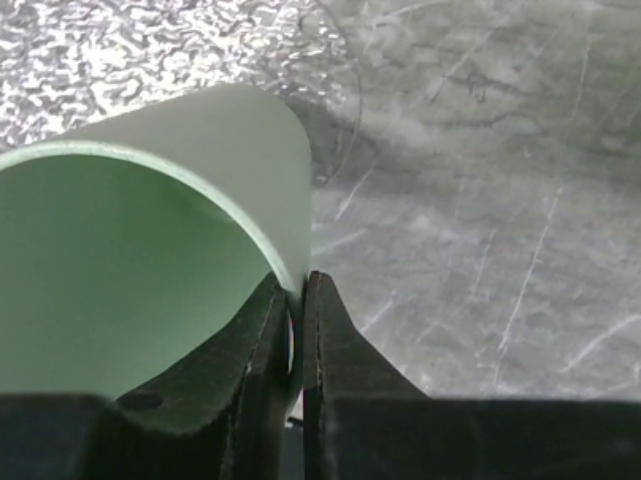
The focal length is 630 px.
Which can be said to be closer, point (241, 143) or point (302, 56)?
point (241, 143)

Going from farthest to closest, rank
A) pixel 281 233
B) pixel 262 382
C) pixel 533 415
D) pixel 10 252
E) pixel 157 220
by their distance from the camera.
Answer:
pixel 157 220, pixel 10 252, pixel 281 233, pixel 262 382, pixel 533 415

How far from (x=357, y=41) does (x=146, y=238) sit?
0.12 metres

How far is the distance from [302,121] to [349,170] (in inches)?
1.26

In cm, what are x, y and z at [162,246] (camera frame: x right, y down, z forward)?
(-5.7, 0.2, 22.6)

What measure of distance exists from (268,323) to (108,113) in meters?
0.22

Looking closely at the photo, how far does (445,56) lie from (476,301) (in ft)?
0.40

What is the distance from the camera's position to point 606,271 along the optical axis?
0.968 ft

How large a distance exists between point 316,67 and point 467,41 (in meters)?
0.07

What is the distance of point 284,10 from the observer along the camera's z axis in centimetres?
26.7

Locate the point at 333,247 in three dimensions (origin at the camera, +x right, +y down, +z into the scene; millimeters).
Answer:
(7, 4, 307)

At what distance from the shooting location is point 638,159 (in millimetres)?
273

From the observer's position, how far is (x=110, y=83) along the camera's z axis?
289 millimetres

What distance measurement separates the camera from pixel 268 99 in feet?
0.87

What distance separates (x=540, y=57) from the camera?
262mm

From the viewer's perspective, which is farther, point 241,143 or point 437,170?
point 437,170

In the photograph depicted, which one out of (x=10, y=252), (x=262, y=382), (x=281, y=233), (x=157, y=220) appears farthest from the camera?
(x=157, y=220)

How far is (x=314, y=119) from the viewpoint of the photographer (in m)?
0.28

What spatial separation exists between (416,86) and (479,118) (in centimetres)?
3.2

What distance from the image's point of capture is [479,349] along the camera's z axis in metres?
0.32

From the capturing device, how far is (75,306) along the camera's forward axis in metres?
0.18

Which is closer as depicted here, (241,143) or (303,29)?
(241,143)

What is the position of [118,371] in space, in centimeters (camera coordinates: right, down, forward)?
(-5.8, 3.8, 18.1)
